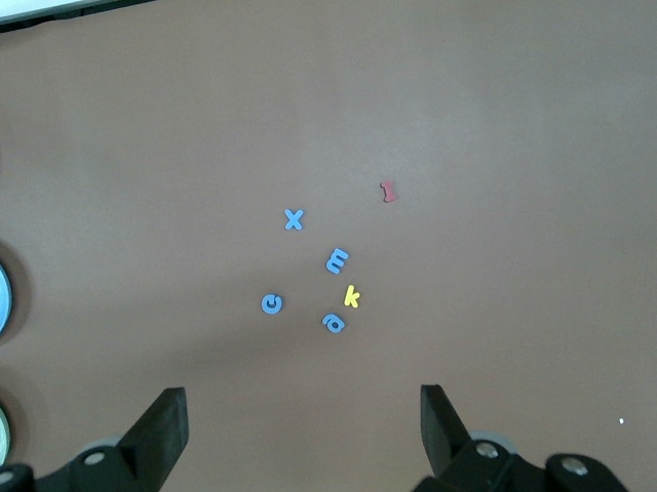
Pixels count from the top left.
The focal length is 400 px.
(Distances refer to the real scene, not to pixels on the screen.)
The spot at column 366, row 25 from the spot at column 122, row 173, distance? 17.5 in
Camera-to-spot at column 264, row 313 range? 25.4 in
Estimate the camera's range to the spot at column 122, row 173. 24.7 in
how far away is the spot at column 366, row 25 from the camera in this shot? 23.7 in
